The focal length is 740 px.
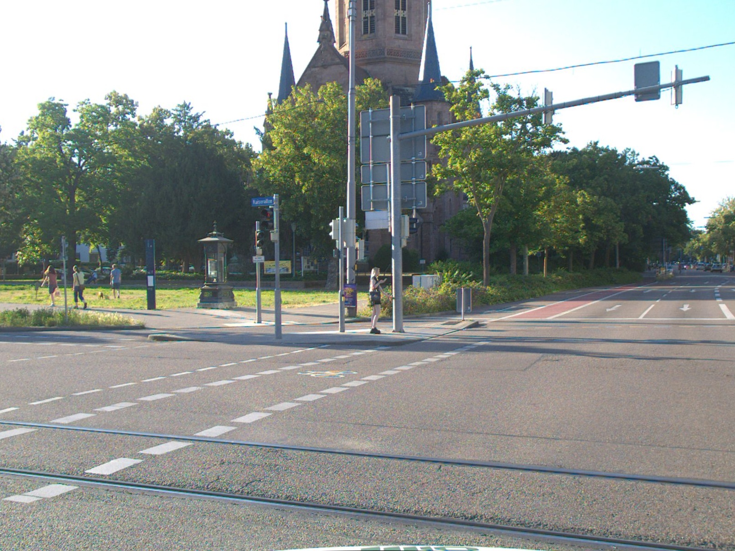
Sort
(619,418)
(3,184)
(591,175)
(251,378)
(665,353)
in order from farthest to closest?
1. (591,175)
2. (3,184)
3. (665,353)
4. (251,378)
5. (619,418)

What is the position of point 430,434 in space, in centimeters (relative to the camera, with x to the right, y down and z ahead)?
(61, 147, 717)

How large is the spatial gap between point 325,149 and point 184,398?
44632 mm

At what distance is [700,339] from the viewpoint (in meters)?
17.1

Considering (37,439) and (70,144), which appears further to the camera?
(70,144)

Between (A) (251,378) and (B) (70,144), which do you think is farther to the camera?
(B) (70,144)

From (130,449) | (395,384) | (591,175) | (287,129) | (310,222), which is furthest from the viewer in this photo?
(591,175)

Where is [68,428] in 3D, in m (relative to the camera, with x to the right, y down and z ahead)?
(-3.09, 1.50, 7.72)

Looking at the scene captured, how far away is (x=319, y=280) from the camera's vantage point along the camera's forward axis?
6149 cm

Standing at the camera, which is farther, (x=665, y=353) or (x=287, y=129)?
(x=287, y=129)

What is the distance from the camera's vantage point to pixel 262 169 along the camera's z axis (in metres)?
61.4

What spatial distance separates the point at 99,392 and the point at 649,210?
225ft

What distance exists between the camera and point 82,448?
676 cm

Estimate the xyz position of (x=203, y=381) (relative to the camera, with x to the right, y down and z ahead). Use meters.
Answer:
(-2.41, 1.48, 10.98)

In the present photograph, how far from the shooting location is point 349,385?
10.4 meters

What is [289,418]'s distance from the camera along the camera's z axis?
803cm

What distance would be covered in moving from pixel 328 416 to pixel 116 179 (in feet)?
220

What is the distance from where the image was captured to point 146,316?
28238 mm

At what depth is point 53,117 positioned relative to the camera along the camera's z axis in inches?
2728

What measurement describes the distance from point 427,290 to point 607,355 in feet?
71.0

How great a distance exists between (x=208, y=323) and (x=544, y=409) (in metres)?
19.7

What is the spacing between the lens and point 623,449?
6.49 metres

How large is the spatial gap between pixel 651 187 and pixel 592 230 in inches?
594
